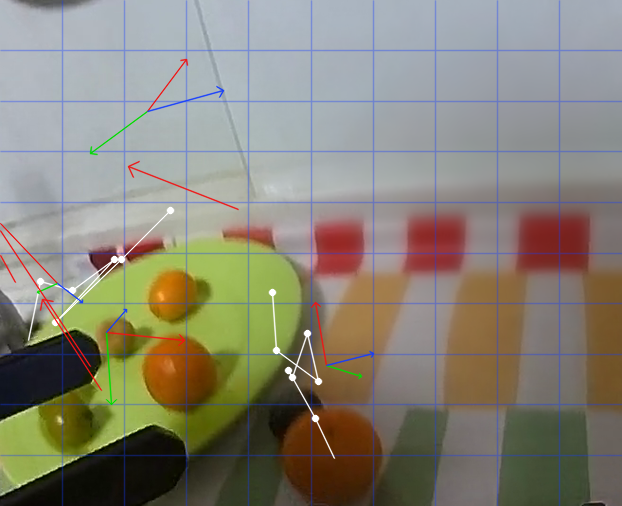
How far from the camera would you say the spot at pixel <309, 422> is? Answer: Roughly 23.2 centimeters from the viewpoint.
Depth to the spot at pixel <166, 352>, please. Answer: That's 29.1 centimeters.
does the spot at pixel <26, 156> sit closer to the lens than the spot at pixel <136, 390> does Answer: No
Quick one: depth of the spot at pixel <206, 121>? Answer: Close to 39.9 centimeters.
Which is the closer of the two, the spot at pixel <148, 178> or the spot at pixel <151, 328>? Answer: The spot at pixel <151, 328>, I think.
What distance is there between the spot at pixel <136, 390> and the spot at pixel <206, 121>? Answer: Roughly 18.4 centimeters.
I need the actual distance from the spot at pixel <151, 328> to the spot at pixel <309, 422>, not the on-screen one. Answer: They're about 18.1 centimeters apart.
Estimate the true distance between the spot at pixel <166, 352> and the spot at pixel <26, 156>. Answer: I'd say 28.5 centimeters.
